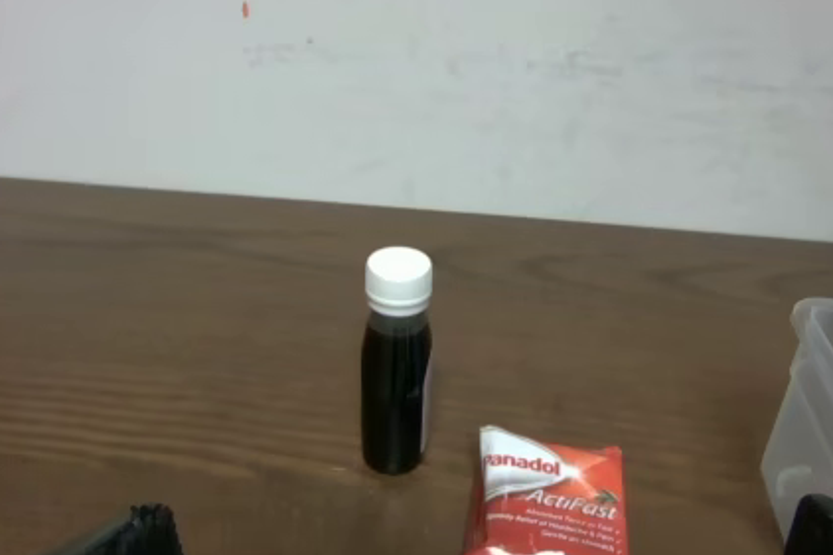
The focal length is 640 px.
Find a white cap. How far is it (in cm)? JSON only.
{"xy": [399, 265], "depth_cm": 28.1}
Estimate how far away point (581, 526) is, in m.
0.263
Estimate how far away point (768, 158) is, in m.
0.567
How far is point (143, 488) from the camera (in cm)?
30.6
